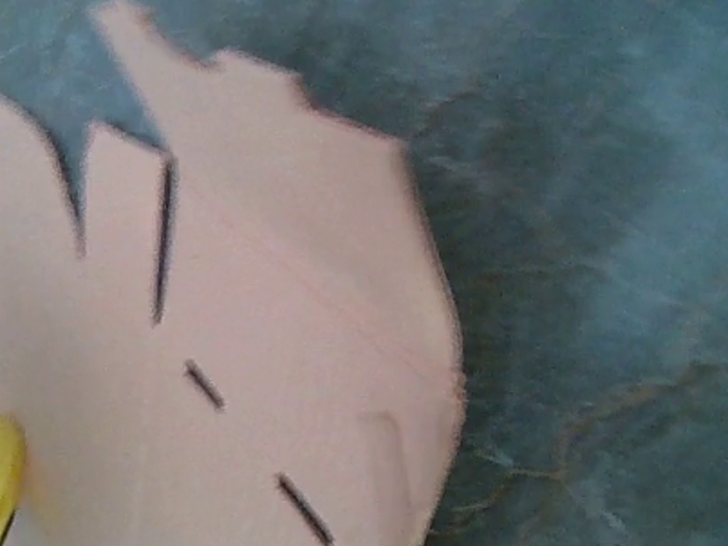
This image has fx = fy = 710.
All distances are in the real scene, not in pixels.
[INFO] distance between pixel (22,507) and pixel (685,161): 28 centimeters
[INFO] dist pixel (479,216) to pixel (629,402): 4 centimeters
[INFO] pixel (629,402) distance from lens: 10 centimeters
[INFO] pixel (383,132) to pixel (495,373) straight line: 5 centimeters
